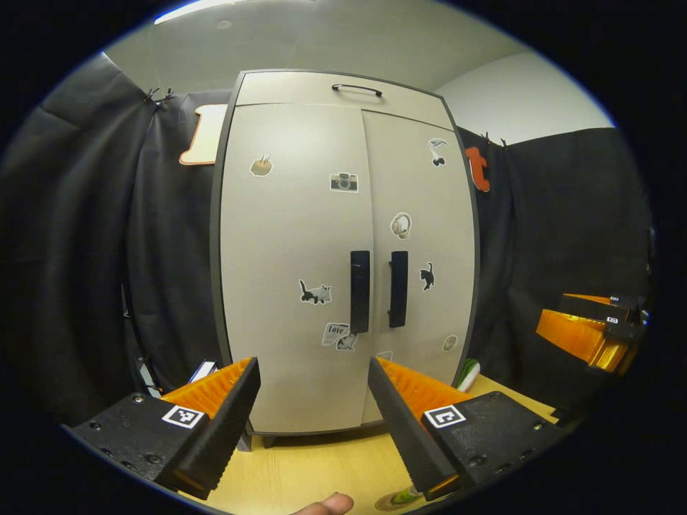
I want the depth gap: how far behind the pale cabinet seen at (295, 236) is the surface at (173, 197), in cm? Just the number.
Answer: 21.4
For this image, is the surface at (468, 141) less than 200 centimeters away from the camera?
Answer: Yep.
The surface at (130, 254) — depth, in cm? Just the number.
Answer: 48.8
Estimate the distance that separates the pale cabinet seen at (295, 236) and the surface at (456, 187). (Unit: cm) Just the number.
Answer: 35.0
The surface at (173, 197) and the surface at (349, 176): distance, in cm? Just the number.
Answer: 58.8
